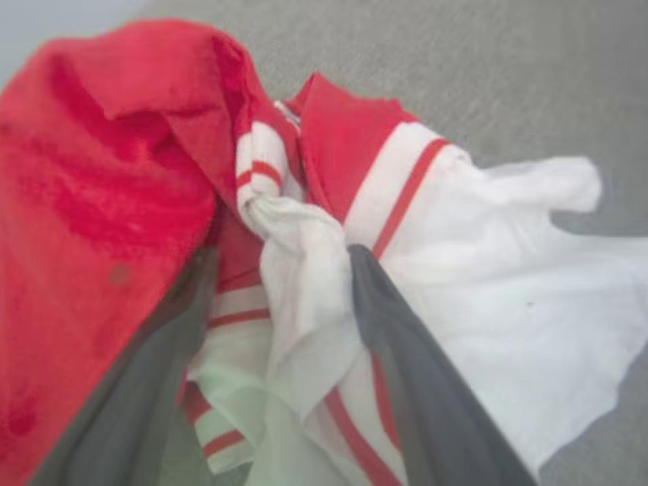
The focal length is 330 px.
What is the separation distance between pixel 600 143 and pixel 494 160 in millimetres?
56

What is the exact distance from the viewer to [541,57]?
0.176 meters

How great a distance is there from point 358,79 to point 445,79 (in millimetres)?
44

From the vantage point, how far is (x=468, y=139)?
157 millimetres

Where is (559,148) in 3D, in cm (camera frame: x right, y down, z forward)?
(11.0, -4.4, 15.9)

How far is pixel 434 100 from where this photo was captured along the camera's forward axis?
163 millimetres

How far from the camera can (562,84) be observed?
0.171 metres

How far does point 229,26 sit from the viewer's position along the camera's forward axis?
0.176 m

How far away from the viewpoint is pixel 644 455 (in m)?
0.126

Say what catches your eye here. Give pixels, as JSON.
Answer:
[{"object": "garment", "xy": [69, 169]}]

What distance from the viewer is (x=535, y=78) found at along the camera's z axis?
17.1cm

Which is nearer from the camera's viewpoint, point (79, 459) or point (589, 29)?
point (79, 459)

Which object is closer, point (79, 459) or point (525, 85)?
point (79, 459)

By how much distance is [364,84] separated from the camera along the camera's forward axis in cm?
16.4

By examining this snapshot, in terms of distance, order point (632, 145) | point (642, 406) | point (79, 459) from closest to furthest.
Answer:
1. point (79, 459)
2. point (642, 406)
3. point (632, 145)

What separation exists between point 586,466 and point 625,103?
0.171 m

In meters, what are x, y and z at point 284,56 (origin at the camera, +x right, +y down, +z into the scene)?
(-0.021, -0.099, 0.169)

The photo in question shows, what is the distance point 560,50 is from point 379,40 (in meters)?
0.098
